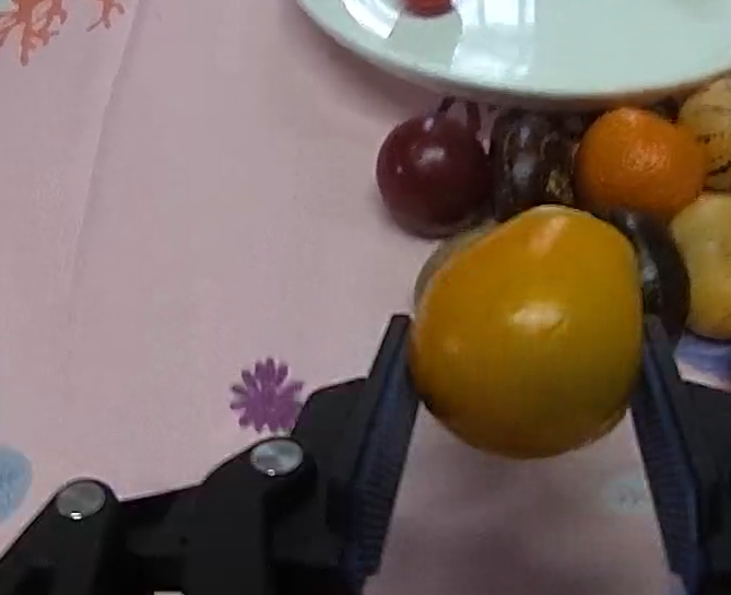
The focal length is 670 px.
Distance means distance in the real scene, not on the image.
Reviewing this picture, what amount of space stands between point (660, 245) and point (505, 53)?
0.428ft

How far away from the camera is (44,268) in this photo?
0.25m

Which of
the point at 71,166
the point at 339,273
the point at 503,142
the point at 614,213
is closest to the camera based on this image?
the point at 614,213

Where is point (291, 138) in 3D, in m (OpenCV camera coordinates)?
(-0.031, -0.063, 0.266)

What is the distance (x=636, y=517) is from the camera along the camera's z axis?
0.18m

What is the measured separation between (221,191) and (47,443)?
0.12 metres

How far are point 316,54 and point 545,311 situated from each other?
0.751 ft

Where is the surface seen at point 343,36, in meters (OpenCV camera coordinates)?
(-0.011, -0.098, 0.244)

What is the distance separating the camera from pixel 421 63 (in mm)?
228

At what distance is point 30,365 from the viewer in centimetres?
22.8

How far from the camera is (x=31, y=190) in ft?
0.87

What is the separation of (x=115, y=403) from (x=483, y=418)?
0.524ft

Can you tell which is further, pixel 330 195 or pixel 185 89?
pixel 185 89

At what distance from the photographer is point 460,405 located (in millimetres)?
101

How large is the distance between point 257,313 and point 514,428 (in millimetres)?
146

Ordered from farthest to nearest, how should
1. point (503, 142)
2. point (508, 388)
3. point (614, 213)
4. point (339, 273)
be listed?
point (339, 273)
point (503, 142)
point (614, 213)
point (508, 388)

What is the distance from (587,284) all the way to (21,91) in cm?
30.8

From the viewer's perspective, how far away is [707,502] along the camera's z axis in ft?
0.24

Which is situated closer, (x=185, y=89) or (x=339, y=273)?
(x=339, y=273)

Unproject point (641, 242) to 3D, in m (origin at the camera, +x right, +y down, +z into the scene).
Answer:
(0.078, -0.014, 0.178)

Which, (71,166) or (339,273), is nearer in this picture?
(339,273)

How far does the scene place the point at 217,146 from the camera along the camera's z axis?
268 mm

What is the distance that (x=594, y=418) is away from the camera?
0.319ft
